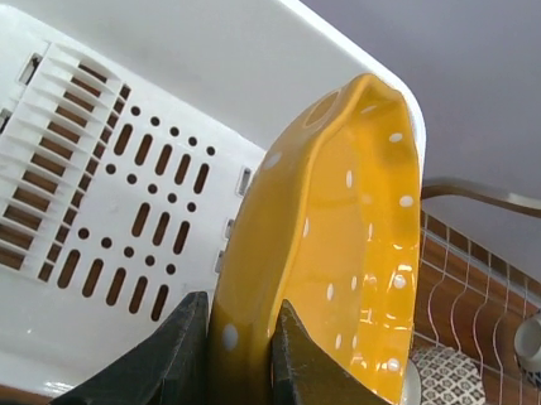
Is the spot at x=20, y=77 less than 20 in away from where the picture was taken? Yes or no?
yes
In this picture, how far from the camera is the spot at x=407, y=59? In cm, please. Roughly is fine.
40 cm
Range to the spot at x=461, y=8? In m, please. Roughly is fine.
0.35 m
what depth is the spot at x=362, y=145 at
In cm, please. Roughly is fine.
22 cm
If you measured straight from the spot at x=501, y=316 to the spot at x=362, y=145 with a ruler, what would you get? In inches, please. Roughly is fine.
18 in
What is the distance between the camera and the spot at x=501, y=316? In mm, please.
585 mm
